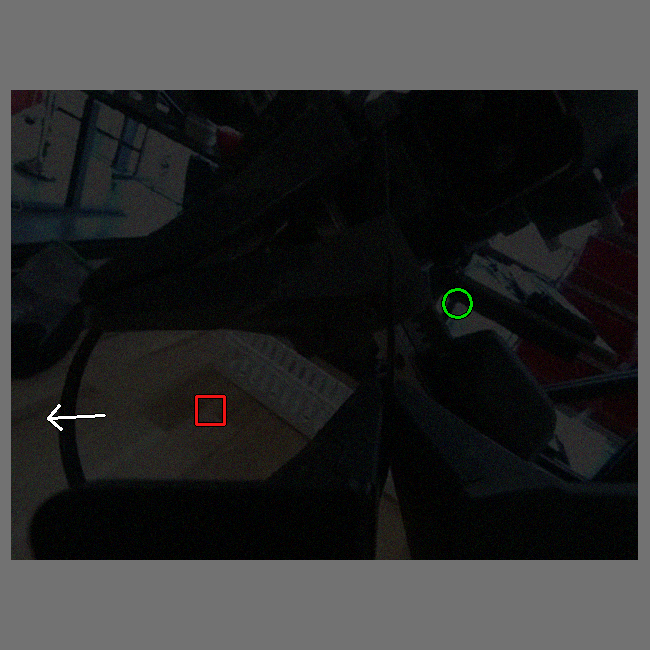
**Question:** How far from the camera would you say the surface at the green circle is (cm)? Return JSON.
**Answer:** {"value_cm": 93.6}

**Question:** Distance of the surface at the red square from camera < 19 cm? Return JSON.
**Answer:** {"value": false}

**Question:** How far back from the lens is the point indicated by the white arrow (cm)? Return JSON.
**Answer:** {"value_cm": 32.4}

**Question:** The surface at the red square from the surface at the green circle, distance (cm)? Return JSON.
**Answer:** {"value_cm": 67.5}

